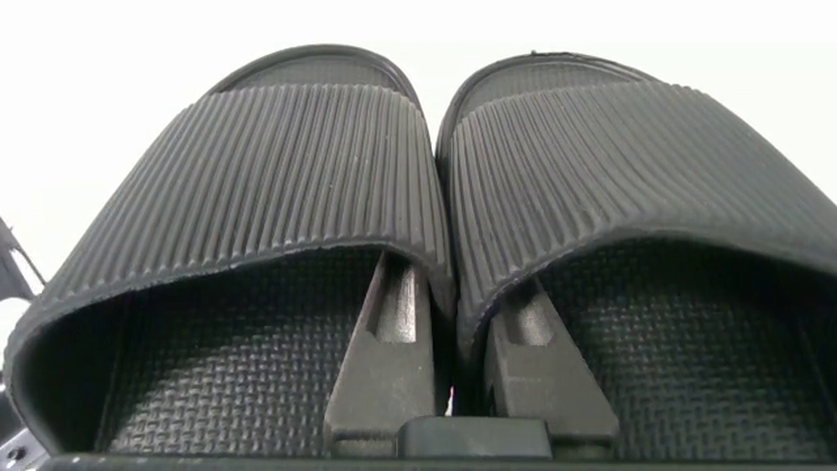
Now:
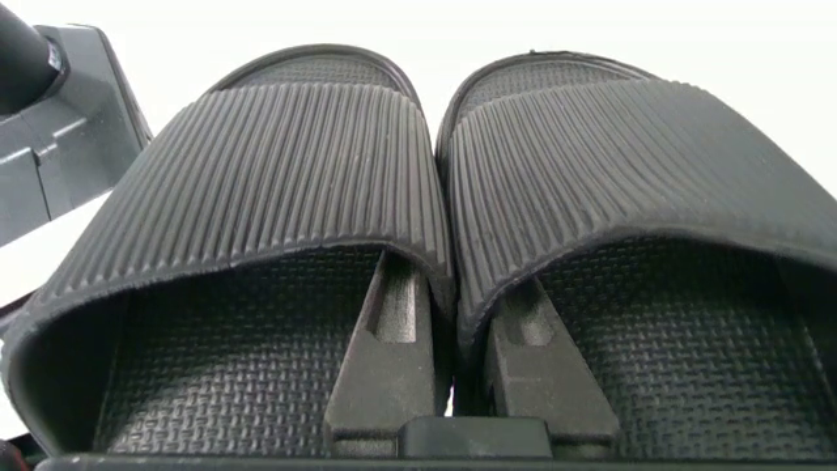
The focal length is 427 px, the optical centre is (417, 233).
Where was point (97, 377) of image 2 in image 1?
on the gripper
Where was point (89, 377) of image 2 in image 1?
on the gripper
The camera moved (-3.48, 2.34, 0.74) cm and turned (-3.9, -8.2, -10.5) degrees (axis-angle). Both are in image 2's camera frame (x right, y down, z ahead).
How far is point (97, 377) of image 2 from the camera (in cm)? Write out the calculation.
Same point in image 1: it moves with the camera, so can't triangulate
Estimated depth ≈ 9.0 cm
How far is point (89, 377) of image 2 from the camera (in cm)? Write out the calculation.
Same point in image 1: it moves with the camera, so can't triangulate
Estimated depth ≈ 8.8 cm
